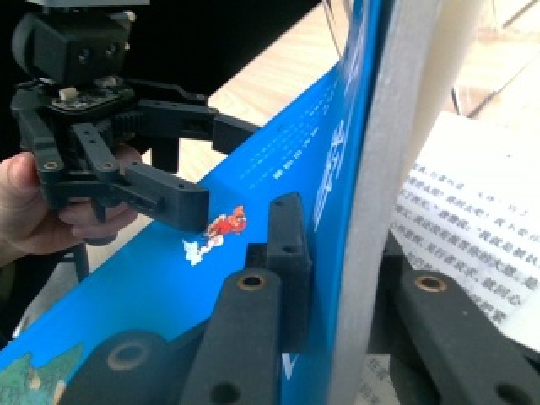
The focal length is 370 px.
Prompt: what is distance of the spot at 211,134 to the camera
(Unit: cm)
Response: I'd estimate 23.4 centimetres.

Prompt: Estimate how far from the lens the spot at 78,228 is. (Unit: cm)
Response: I'd say 24.8 centimetres.

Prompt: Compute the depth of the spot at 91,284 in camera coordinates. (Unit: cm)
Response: Its depth is about 19.2 centimetres.

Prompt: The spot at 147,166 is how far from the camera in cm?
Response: The camera is 17.1 centimetres from the spot at 147,166.

